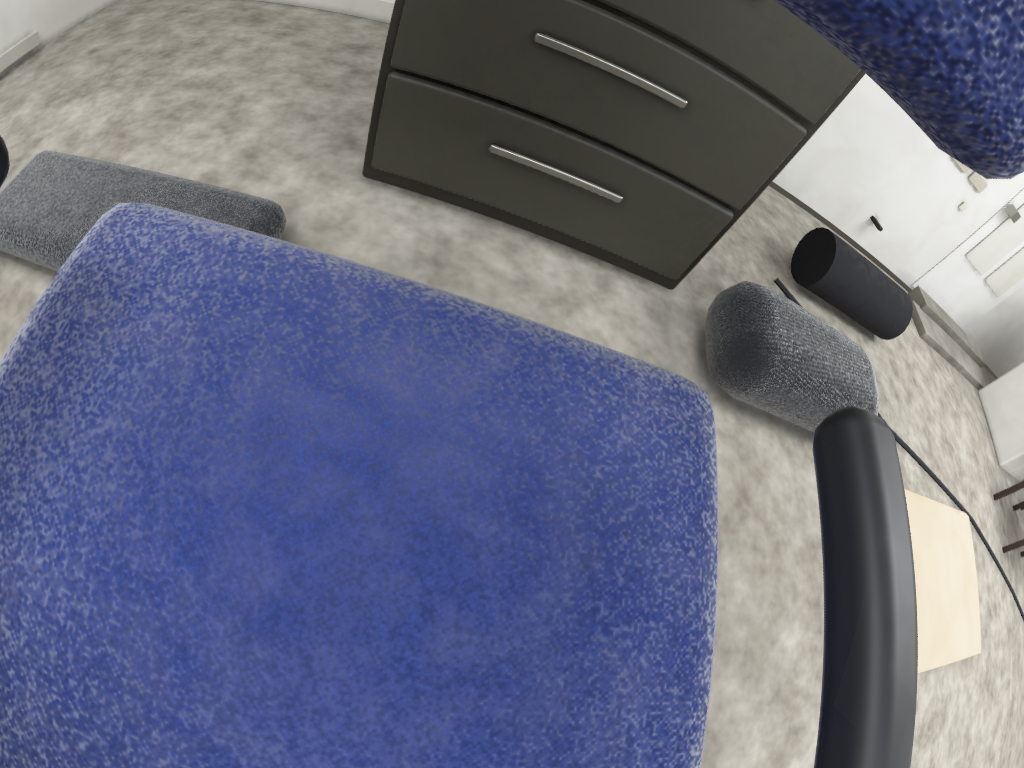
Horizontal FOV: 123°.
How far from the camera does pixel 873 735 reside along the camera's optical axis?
0.14 meters

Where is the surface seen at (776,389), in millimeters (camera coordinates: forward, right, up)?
(1124, 699, -15)

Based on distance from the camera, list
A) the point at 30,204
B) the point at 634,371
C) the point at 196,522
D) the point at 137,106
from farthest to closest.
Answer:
the point at 137,106 > the point at 30,204 > the point at 634,371 > the point at 196,522

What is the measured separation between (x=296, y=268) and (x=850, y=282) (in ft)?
6.76

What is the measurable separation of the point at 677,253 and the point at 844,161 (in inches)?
73.02

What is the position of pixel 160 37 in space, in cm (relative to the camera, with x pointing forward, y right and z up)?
(129.6, -156.5, 154.2)

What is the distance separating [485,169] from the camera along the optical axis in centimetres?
112.5

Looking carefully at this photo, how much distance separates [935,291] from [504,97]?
3.59m

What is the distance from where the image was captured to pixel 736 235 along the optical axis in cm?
176.9

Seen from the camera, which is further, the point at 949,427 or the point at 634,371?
the point at 949,427

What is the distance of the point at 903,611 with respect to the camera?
0.564 ft

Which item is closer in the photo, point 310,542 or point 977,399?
point 310,542

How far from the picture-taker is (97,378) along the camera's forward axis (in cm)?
22.4

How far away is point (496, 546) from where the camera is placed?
0.884ft

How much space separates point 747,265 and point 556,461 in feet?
5.66

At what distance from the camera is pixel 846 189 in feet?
7.14

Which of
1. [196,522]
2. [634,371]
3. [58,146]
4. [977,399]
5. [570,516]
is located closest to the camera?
[196,522]

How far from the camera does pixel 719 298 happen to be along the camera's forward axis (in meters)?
1.24

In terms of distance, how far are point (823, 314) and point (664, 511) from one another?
1.96 meters

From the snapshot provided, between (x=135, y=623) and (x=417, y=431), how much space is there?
0.681ft

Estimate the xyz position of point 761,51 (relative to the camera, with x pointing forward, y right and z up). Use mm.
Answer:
(721, 517, 689)

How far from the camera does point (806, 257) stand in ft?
5.67
